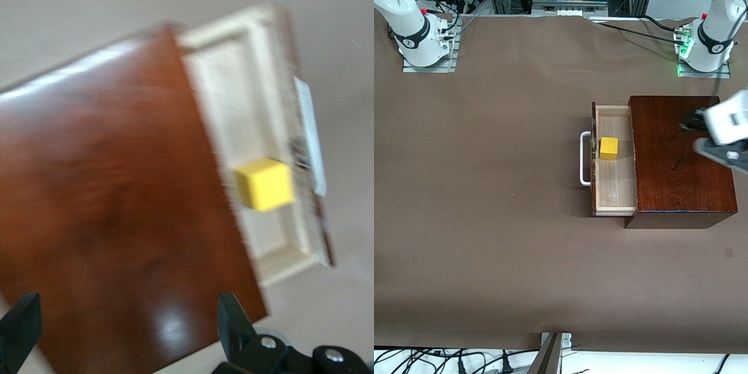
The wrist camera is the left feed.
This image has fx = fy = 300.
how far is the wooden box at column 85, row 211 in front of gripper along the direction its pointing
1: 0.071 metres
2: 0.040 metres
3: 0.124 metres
3
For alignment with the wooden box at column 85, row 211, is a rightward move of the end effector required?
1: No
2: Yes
1
